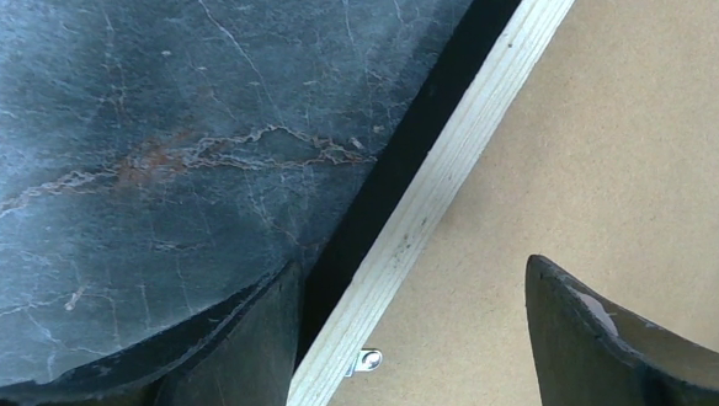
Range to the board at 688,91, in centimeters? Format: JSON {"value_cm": 17.6}
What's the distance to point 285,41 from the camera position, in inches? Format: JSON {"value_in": 5.2}
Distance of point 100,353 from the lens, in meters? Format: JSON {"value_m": 0.142}
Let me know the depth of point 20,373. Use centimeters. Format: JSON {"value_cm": 13.6}
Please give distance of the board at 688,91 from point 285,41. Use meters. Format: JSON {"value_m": 0.141}
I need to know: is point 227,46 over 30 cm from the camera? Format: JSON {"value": false}
